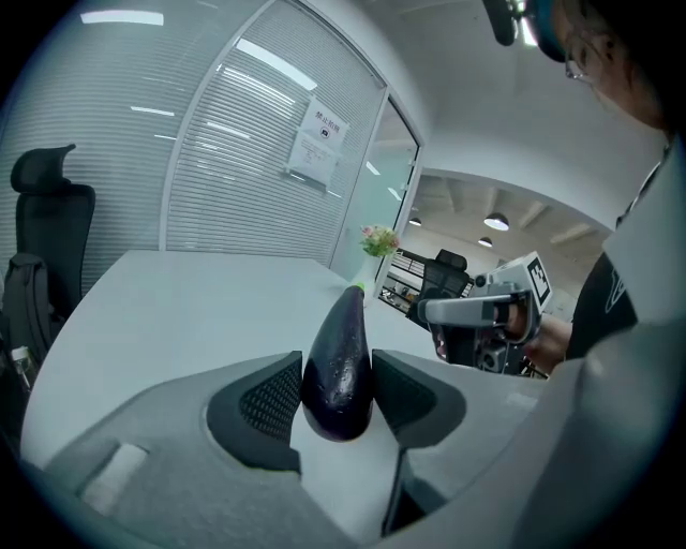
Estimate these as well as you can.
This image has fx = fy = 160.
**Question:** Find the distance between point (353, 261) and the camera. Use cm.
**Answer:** 159.0 centimeters

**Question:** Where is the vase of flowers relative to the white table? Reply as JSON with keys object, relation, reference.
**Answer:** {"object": "vase of flowers", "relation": "on", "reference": "white table"}

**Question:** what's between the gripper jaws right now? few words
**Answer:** a dark purple eggplant

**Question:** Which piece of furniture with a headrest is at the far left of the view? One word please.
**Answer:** Chair

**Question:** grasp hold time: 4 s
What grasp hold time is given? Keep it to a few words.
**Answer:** 4 s

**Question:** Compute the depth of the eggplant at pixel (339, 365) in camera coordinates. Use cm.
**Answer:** 9.8 centimeters

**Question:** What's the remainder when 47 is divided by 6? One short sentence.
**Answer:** The remainder is 5.

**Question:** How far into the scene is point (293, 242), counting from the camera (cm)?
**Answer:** 101.0 centimeters

